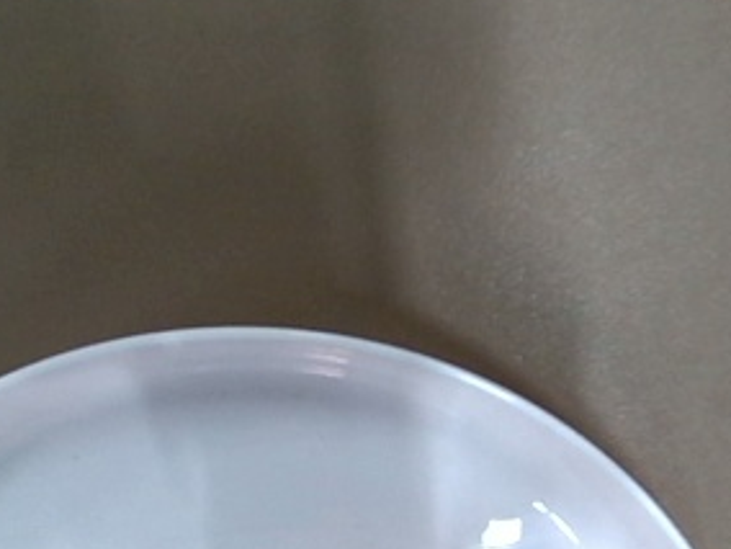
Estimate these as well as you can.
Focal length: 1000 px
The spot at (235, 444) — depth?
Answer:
approx. 17.3 centimetres
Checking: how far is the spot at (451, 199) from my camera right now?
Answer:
approx. 17.4 centimetres
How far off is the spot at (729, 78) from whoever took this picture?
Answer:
approx. 17.1 centimetres
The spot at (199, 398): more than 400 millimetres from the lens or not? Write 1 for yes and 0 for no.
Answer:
0
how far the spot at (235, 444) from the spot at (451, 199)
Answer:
approx. 5.7 centimetres
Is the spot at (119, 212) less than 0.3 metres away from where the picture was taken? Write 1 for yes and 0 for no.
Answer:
1
